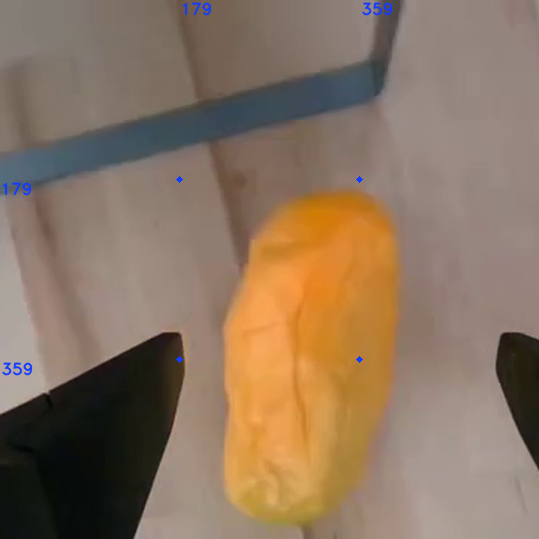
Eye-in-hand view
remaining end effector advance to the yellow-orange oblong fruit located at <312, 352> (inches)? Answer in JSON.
{"result_in": 1.1}

